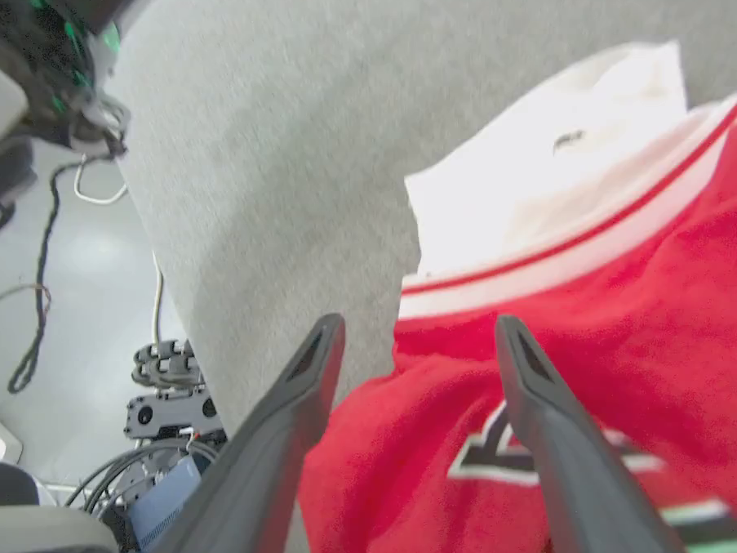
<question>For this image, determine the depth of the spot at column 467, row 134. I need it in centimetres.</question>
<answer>It's about 18.9 cm away.</answer>
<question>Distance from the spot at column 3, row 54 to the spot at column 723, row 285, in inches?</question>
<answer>Roughly 9.5 in.</answer>
